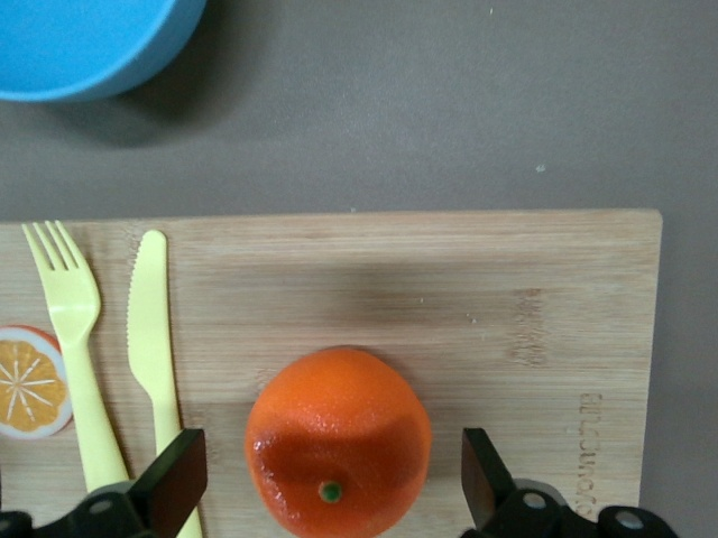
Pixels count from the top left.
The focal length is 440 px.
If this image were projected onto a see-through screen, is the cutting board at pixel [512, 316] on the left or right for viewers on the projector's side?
right

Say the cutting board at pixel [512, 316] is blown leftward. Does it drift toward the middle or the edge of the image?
the middle

